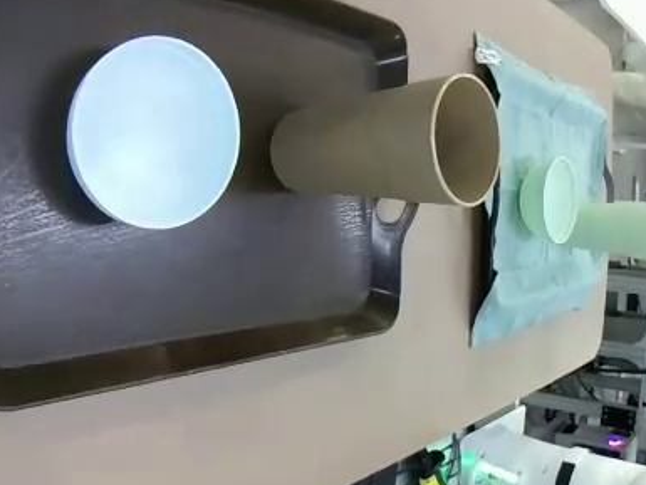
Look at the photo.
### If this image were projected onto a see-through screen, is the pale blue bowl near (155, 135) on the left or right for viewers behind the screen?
right

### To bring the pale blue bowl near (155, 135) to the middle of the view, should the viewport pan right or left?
left

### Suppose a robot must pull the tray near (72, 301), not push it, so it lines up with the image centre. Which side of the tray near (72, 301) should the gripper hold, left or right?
right

